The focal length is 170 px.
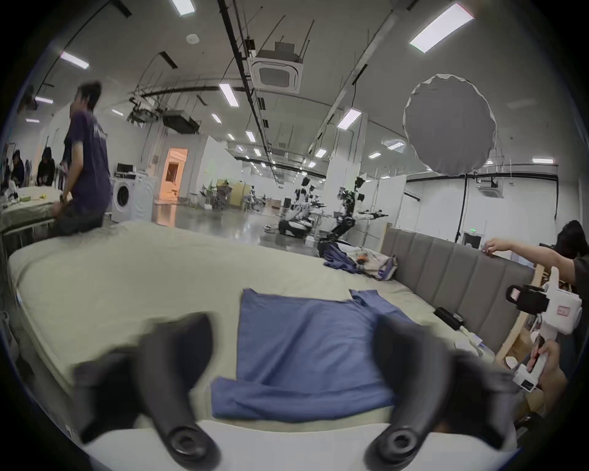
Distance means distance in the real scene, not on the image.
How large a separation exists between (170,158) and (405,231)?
8417 mm

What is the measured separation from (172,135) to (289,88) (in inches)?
237.08

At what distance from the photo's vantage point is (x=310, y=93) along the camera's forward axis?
505.0cm

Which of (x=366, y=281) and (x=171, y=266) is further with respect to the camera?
(x=366, y=281)

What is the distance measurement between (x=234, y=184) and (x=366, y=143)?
20.033 ft

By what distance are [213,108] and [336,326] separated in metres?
8.517

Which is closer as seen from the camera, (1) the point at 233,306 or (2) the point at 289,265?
(1) the point at 233,306

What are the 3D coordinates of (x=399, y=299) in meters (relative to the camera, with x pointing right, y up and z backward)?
(0.532, -0.318, -0.741)

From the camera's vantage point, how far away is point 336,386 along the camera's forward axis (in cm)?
25.5

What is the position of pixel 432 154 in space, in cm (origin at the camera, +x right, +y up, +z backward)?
(111.4, 66.1, -101.2)

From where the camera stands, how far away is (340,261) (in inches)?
44.77

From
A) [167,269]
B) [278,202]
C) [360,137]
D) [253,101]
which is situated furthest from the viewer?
[278,202]

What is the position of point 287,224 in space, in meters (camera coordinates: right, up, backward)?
(-0.181, 0.307, -4.329)

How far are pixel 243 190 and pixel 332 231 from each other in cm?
546.0

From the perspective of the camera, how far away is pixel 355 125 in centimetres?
570.0

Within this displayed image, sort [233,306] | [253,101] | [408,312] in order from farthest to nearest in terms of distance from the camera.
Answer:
[253,101] → [408,312] → [233,306]

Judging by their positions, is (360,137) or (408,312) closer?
(408,312)

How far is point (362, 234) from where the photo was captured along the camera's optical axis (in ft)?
12.412

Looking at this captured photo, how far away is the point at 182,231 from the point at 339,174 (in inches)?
237.05

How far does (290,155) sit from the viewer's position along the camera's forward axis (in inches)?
308.09

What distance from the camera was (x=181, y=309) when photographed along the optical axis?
371 mm

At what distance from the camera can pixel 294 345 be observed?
14.32 inches

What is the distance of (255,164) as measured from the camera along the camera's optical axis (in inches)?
297.17
